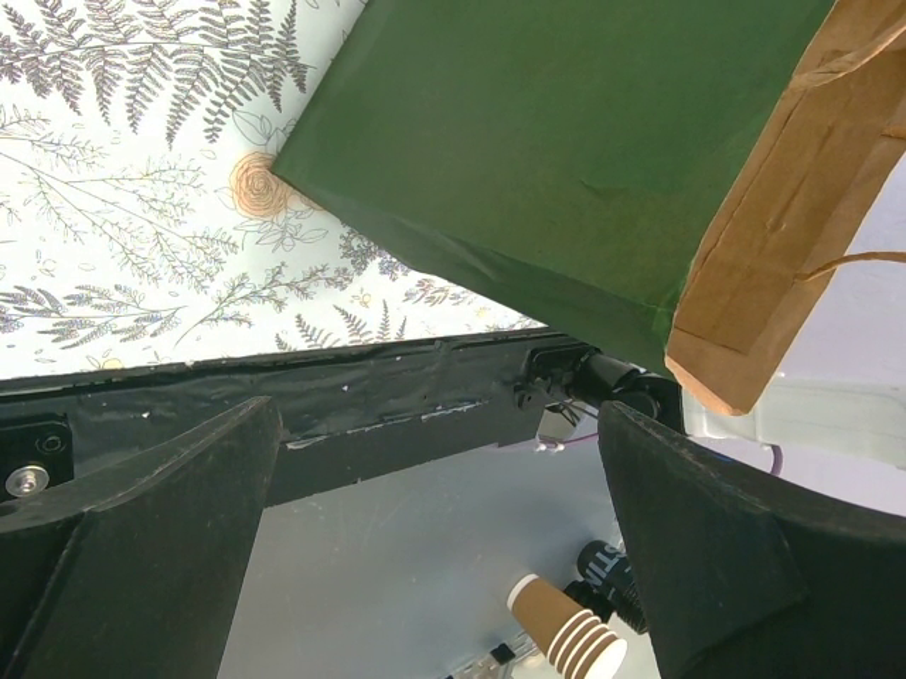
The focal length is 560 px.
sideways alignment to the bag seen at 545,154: 3.6cm to the right
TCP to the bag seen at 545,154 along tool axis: 9.0cm
